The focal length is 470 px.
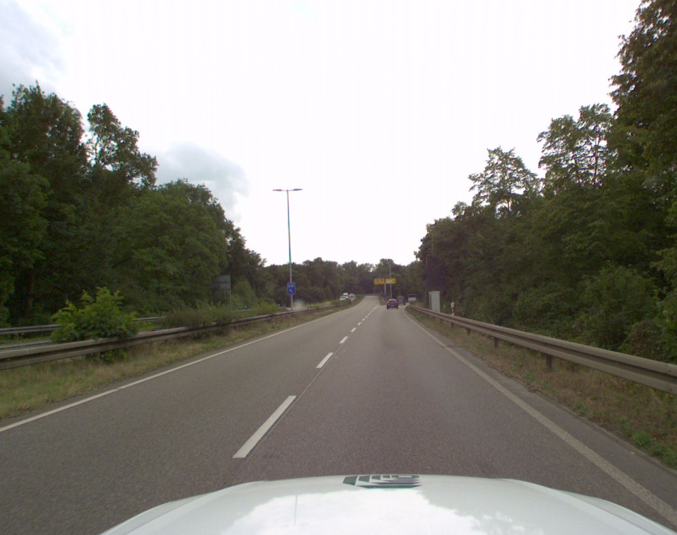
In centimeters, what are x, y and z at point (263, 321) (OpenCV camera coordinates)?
(-409, 302, 2634)

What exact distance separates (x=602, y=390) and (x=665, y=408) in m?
1.04

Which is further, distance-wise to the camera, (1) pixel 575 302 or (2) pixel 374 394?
(1) pixel 575 302

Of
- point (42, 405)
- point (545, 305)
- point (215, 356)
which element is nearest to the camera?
point (42, 405)

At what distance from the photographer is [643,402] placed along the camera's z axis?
550cm

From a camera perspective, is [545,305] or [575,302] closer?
[575,302]

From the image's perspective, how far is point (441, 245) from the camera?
125 ft

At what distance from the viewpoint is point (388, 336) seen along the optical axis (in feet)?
60.3

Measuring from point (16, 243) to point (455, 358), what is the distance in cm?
2528

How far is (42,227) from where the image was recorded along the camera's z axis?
2791 centimetres

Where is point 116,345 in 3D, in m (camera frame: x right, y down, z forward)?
(-5.26, 1.88, 11.51)

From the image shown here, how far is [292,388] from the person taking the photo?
310 inches

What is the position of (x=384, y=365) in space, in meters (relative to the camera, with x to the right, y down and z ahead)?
(1.07, 2.20, 10.31)

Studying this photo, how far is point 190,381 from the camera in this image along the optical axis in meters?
9.05

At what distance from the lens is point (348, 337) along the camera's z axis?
1826 cm

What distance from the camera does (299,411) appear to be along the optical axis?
626 centimetres

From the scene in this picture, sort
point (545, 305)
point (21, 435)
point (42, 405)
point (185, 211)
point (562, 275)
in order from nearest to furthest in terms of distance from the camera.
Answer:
point (21, 435) < point (42, 405) < point (545, 305) < point (562, 275) < point (185, 211)

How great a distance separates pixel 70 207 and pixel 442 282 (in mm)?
28761

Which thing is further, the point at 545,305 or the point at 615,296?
the point at 545,305

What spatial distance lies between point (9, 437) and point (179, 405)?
1.97m

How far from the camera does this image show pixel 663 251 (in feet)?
33.2

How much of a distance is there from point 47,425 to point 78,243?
1259 inches

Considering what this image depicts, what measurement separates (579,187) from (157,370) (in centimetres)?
2347
